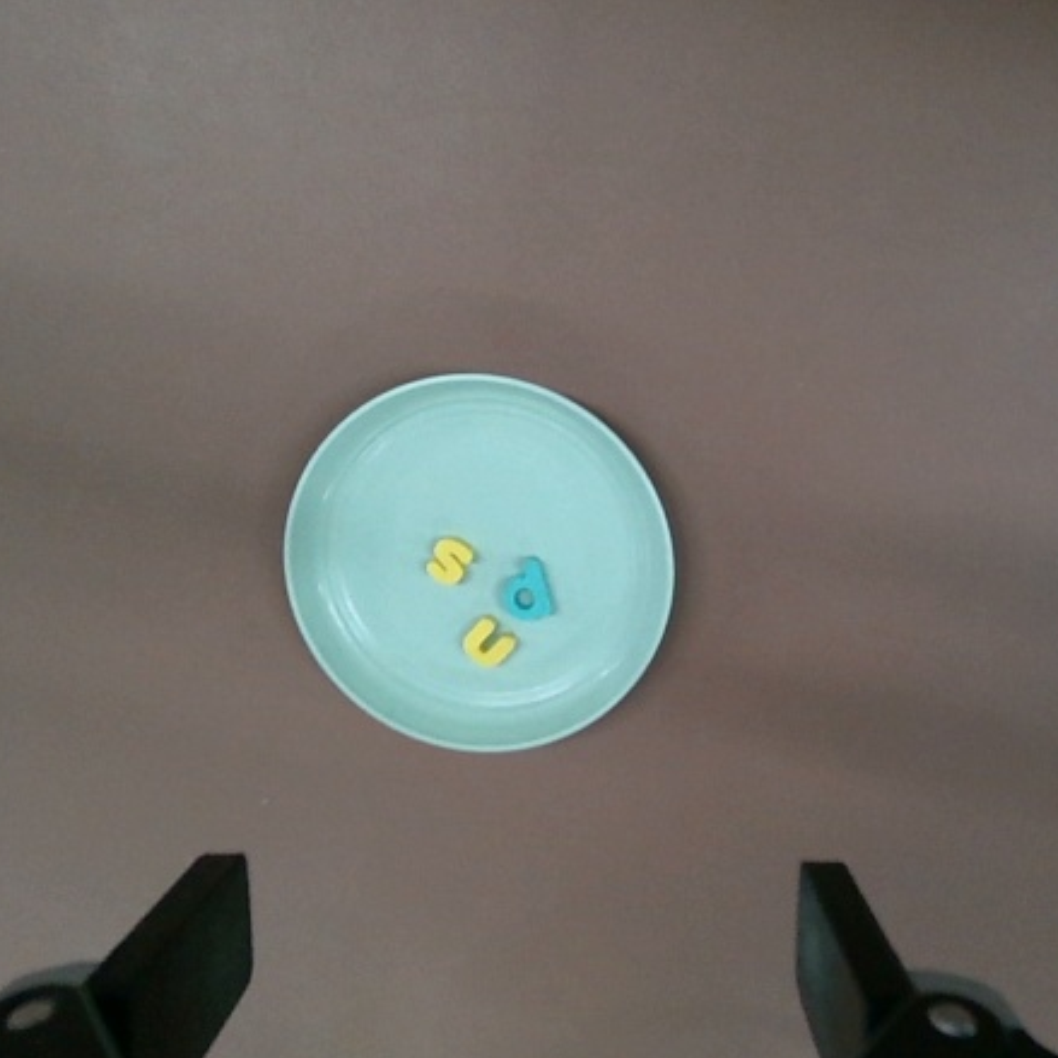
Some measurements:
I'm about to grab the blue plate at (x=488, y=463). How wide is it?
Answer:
20.0 centimeters
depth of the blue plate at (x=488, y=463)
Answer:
47.8 centimeters
